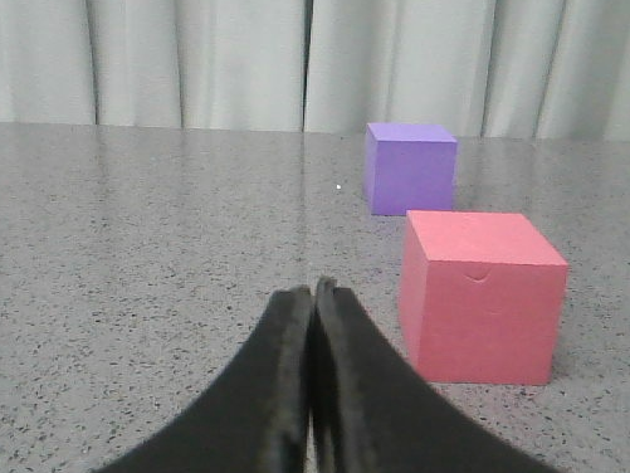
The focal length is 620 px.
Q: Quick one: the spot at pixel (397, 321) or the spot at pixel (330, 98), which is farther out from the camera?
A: The spot at pixel (330, 98), it's more distant.
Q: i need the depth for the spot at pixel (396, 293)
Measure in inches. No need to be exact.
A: Maybe 14 in.
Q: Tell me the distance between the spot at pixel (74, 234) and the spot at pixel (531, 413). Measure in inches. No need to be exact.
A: Best guess: 12 in.
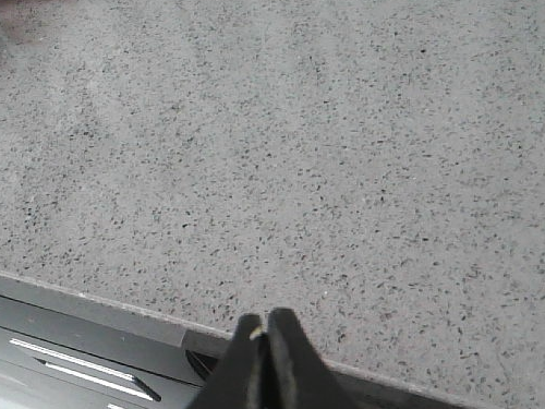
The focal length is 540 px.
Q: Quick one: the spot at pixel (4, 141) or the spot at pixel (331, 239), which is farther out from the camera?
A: The spot at pixel (4, 141), it's more distant.
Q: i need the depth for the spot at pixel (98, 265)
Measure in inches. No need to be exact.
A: Maybe 12 in.
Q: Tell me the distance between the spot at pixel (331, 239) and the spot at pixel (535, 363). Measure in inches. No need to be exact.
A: Best guess: 4 in.
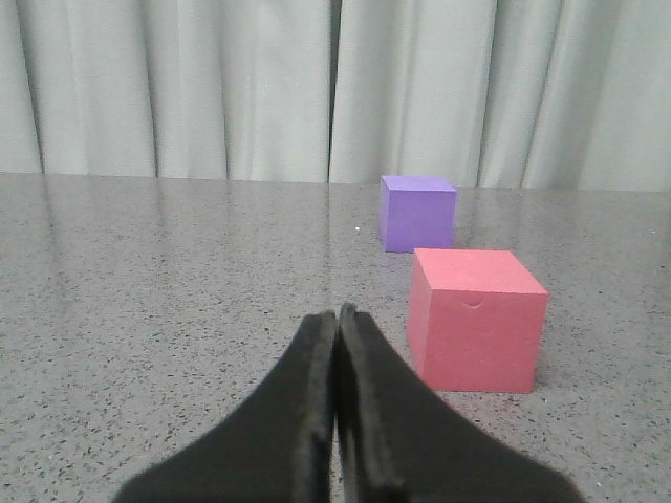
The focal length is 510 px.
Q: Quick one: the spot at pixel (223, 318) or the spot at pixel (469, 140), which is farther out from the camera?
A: The spot at pixel (469, 140), it's more distant.
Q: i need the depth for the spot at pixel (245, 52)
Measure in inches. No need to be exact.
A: Maybe 27 in.
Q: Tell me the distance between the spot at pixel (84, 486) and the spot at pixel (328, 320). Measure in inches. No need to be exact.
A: Best guess: 6 in.
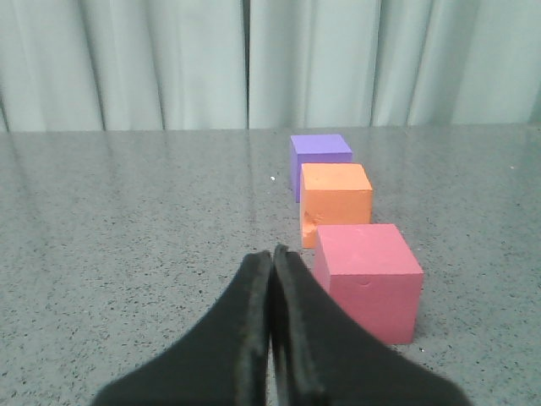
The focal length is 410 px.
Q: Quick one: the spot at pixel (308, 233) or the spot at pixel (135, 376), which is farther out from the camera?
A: The spot at pixel (308, 233), it's more distant.
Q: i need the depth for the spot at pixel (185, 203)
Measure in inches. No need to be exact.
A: Maybe 18 in.
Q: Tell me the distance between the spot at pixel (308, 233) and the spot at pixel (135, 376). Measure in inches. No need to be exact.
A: Best guess: 13 in.
